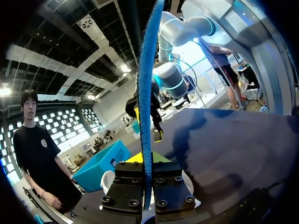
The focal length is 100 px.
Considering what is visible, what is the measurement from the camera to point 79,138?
6.734 meters

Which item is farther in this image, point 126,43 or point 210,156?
point 126,43

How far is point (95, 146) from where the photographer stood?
23.398ft

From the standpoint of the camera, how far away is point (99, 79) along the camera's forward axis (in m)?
6.663

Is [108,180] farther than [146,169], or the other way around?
[108,180]

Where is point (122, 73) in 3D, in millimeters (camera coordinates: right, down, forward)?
(-2279, -3508, 7769)

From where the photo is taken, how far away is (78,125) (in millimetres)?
7292

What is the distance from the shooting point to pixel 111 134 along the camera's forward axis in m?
7.993

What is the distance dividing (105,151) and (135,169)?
2.596 feet

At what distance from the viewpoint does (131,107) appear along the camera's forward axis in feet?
1.064

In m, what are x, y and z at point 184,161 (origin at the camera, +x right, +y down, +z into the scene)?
(0.122, 0.163, 0.300)

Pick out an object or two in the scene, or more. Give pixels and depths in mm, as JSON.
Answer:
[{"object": "insole", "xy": [147, 93], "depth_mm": 60}, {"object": "shoe", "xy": [108, 179], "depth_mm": 151}]

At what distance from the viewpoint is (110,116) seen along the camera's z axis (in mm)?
8324

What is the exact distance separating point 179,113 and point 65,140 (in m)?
8.309

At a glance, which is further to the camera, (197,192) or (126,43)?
(126,43)

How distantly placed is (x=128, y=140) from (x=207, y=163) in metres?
5.234

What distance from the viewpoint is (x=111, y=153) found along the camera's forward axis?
1.684 feet

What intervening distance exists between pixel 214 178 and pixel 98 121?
9608 mm
